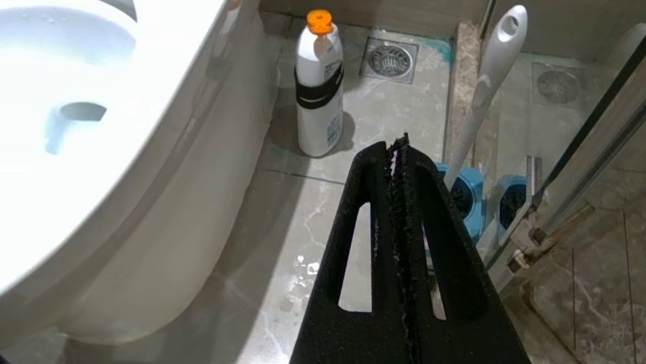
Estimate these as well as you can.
Give me the depth of the cleaner at (x=318, y=90). Answer in a sentence.
=> The distance between the camera and the cleaner at (x=318, y=90) comes out to 709 millimeters.
distance from the cleaner at (x=318, y=90) to the surface at (x=437, y=144)? Answer in a sentence.
=> The distance of the cleaner at (x=318, y=90) from the surface at (x=437, y=144) is about 270 millimeters.
Need depth of the surface at (x=101, y=192) from the camera. Answer in a sentence.
=> The range from the camera to the surface at (x=101, y=192) is 370 millimeters.
Quick one: depth of the surface at (x=568, y=330)? Answer in a sentence.
=> The distance between the lens and the surface at (x=568, y=330) is 691 millimeters.
What's the distance between the surface at (x=307, y=213) and the surface at (x=101, y=192)? Answer in a sentence.
=> In the real scene, the surface at (x=307, y=213) and the surface at (x=101, y=192) are separated by 454 millimeters, point to point.
